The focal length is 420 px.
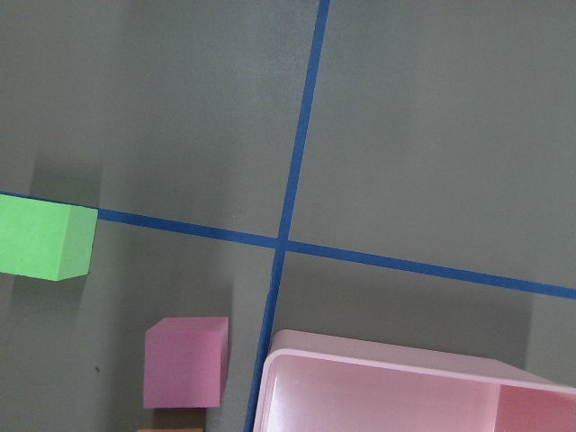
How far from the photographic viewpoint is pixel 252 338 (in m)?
0.39

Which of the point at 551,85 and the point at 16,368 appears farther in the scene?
the point at 551,85

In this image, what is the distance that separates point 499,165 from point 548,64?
116 millimetres

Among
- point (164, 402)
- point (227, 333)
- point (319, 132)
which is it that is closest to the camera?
point (164, 402)

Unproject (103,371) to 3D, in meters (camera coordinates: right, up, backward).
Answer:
(-0.172, -0.146, -0.384)

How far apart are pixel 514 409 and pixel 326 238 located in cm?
23.5

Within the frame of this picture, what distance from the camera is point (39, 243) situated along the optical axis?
32.5cm

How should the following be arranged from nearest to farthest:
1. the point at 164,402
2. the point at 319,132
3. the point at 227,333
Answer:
the point at 164,402
the point at 227,333
the point at 319,132

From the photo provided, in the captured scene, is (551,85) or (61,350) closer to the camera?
(61,350)

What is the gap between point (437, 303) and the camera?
40.5cm

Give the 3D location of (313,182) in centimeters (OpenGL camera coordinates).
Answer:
(2.5, 3.1, -40.1)

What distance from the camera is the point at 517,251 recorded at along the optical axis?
0.41 metres

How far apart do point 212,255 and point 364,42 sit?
254 mm

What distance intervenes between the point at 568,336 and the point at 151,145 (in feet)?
1.47

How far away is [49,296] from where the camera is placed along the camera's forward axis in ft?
1.26

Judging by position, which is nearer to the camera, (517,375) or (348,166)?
(517,375)

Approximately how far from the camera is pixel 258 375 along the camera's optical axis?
39.3 centimetres

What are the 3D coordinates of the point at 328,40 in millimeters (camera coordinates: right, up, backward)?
(40, 170, -406)

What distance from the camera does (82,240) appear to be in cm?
36.4

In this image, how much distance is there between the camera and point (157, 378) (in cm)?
32.1

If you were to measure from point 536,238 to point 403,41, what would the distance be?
23.6 centimetres

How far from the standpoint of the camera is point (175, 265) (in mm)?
391

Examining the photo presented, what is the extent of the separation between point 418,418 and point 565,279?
0.20 metres
